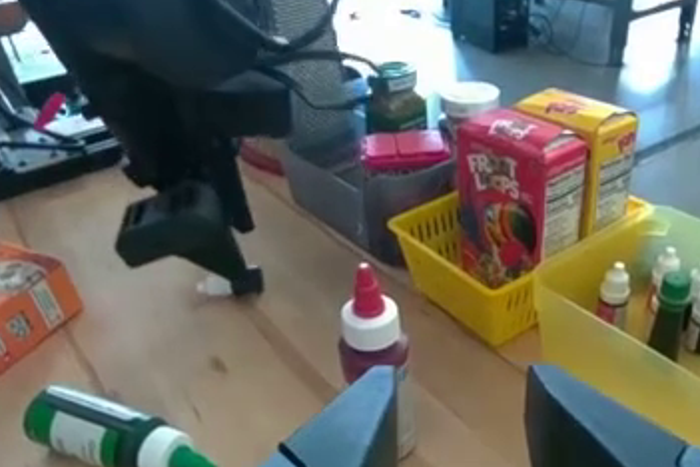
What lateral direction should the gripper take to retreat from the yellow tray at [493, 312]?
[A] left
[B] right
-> [A]
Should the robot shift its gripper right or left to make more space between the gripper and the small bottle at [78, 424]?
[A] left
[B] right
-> [B]
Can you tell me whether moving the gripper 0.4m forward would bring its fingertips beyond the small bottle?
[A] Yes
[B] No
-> [A]
